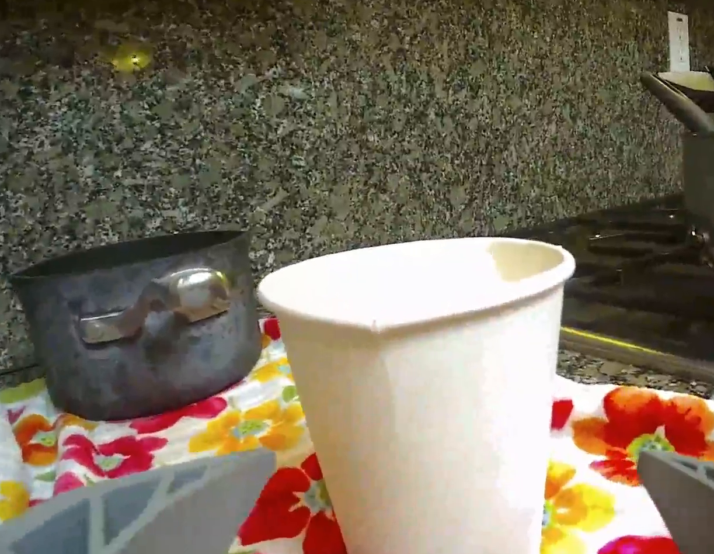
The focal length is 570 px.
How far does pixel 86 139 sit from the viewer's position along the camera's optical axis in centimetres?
51.3

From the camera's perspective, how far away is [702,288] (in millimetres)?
388

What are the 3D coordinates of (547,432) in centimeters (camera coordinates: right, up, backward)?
(5.3, -4.4, -15.1)

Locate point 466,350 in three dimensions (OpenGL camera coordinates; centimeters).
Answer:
(2.4, -1.6, -12.4)

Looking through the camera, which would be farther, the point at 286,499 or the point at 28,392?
the point at 28,392

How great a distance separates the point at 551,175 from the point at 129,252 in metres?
0.597

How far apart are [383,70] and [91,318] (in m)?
0.449

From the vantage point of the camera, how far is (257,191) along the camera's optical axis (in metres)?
0.597

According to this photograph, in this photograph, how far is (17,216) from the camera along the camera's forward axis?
492mm

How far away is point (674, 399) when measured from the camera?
0.231 m

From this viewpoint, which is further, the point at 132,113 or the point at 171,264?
the point at 132,113

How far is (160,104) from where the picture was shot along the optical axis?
1.774 ft

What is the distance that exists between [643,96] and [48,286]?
941 millimetres

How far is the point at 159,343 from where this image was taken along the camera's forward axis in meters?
0.347

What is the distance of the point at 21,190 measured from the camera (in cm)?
49.2

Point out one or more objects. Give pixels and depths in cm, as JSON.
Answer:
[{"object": "cup", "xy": [420, 435], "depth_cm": 13.1}]

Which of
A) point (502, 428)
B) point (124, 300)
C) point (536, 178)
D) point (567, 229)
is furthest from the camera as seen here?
point (536, 178)

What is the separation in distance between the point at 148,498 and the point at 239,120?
1.751 feet
